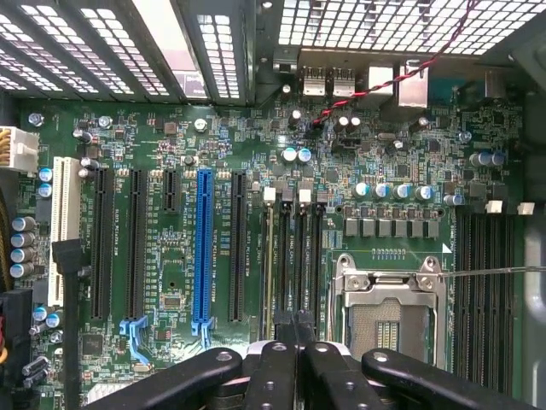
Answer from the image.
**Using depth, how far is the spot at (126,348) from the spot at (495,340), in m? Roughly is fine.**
The distance is about 0.23m.

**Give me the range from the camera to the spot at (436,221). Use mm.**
211mm.

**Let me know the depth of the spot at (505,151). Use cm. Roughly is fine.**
Around 22cm.

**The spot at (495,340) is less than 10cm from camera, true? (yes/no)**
no

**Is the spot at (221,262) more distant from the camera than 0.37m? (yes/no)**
no

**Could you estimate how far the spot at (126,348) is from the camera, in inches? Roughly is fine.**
I'd estimate 8in.

